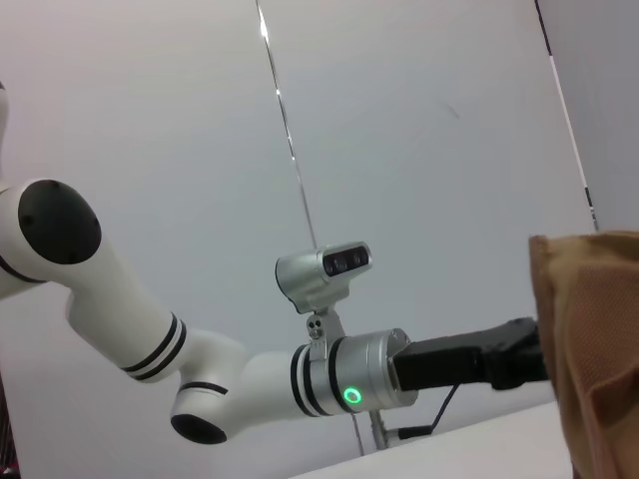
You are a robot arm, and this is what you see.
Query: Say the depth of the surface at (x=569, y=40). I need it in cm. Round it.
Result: about 86 cm
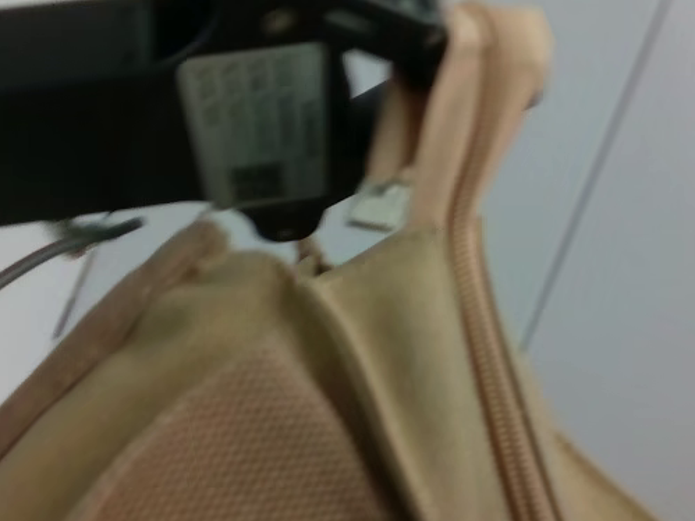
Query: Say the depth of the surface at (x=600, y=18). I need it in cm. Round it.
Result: about 56 cm
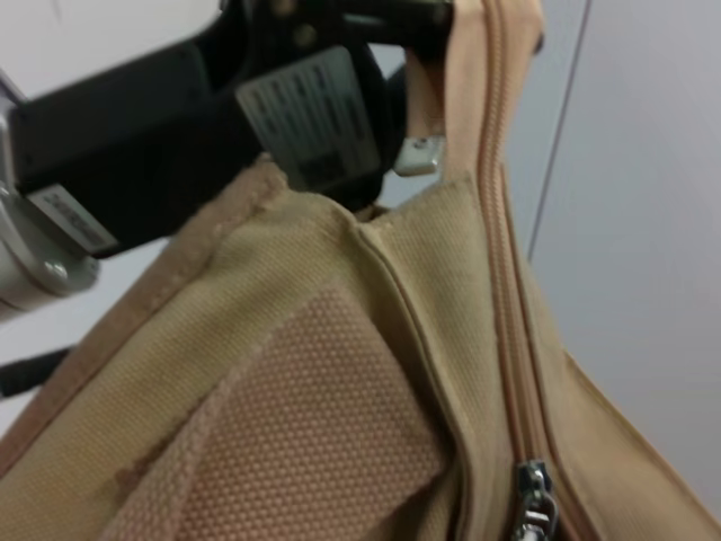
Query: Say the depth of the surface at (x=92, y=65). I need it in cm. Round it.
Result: about 65 cm
